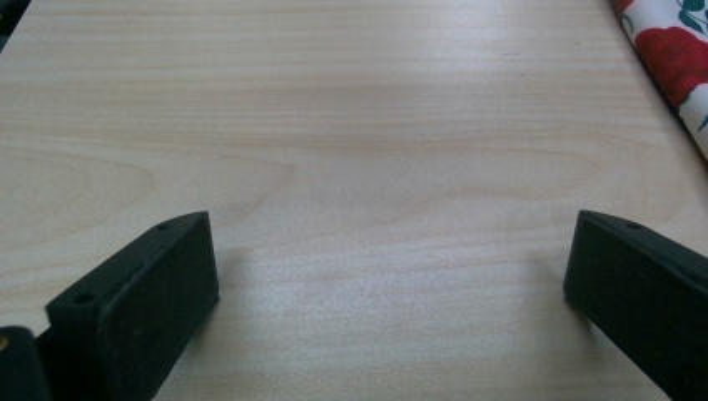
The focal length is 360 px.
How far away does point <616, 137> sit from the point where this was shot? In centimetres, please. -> 12.0 centimeters
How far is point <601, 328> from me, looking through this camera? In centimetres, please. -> 7.7 centimeters
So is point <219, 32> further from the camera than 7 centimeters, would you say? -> Yes
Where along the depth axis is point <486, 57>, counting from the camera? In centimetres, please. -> 13.7 centimeters
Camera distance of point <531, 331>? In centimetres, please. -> 9.2 centimeters
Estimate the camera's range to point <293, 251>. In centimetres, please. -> 10.2 centimeters
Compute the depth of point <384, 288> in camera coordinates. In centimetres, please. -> 9.7 centimeters
